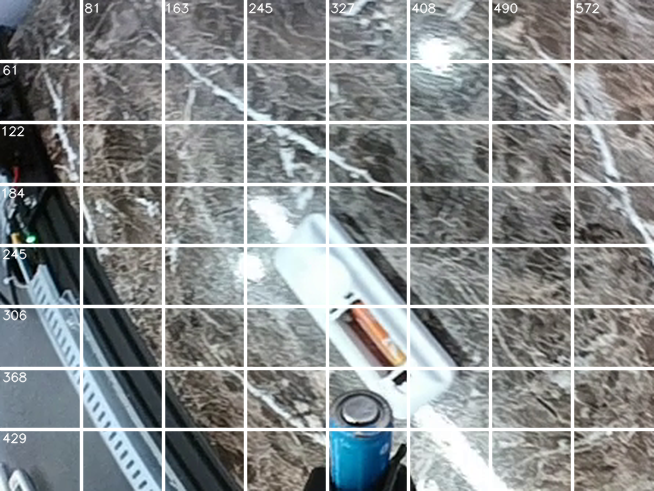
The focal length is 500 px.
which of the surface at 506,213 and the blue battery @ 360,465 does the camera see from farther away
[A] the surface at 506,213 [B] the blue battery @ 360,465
[A] the surface at 506,213
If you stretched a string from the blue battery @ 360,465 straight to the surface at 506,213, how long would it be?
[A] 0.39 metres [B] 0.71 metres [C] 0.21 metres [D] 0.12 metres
[C] 0.21 metres
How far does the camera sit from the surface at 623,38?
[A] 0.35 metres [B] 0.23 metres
[B] 0.23 metres
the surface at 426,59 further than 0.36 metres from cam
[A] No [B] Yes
[A] No
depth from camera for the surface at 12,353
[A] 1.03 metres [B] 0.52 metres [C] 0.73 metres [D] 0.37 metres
[B] 0.52 metres
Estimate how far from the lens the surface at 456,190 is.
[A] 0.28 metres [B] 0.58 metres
[A] 0.28 metres
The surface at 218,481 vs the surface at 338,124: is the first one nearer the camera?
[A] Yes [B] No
[B] No
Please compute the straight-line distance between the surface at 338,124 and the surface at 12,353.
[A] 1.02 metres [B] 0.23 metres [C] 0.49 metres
[C] 0.49 metres
